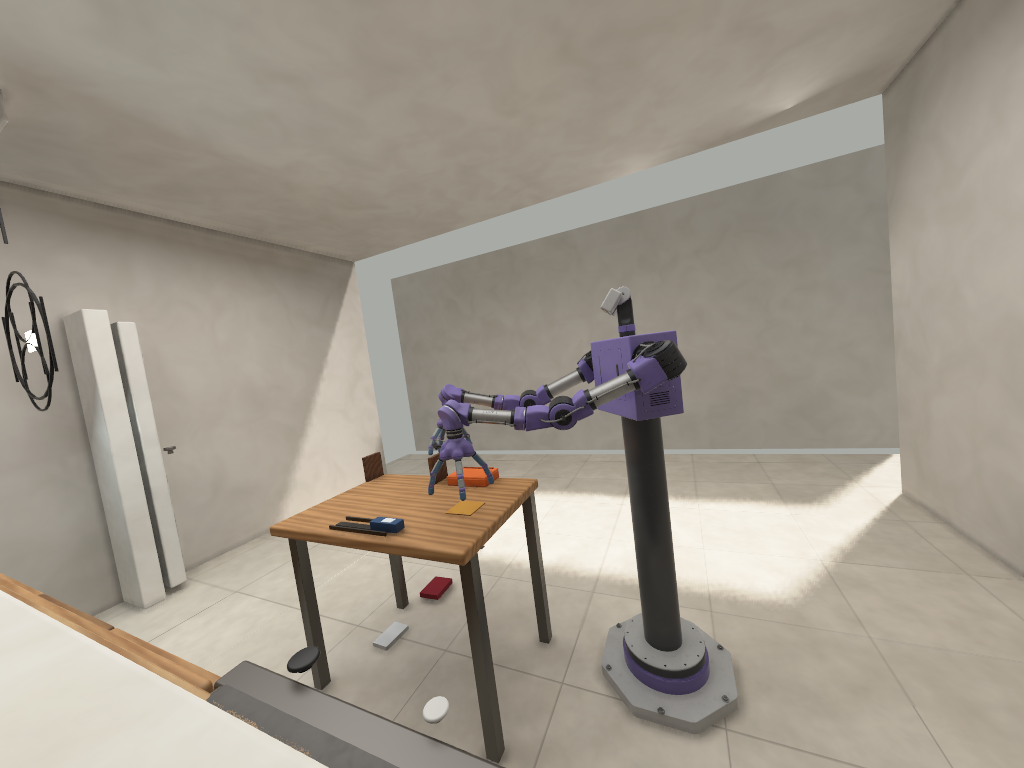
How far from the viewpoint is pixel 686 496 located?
10.317 feet

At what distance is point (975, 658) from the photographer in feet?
4.62

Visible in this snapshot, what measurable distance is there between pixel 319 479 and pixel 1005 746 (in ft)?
15.48

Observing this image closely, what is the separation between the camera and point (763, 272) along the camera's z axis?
3.92m

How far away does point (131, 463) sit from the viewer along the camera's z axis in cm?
246.1

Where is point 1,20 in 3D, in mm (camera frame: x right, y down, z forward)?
(-1938, -1380, 1368)

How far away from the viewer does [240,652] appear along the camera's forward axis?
1.95 m

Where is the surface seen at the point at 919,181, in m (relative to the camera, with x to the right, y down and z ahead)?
(2.540, -1.262, 2.247)

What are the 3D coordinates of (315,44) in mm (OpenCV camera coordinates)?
(-887, -1533, 1627)

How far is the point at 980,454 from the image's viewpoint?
1972 millimetres

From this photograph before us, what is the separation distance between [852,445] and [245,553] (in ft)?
19.60

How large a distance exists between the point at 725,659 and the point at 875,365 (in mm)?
3746

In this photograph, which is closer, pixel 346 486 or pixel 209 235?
pixel 209 235

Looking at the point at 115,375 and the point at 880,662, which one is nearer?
the point at 880,662

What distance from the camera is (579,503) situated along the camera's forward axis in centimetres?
328.0

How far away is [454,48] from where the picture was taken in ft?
5.70

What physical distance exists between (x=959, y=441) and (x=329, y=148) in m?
4.27

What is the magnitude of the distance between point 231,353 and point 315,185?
1.76m

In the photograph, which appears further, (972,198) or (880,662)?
(972,198)

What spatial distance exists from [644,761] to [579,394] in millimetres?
1243

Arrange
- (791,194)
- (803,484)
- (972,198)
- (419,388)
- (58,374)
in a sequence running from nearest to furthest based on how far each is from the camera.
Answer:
(972,198)
(58,374)
(803,484)
(791,194)
(419,388)

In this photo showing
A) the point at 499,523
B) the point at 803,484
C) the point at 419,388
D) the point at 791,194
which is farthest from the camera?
the point at 419,388

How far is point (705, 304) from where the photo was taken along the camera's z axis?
4.18 metres
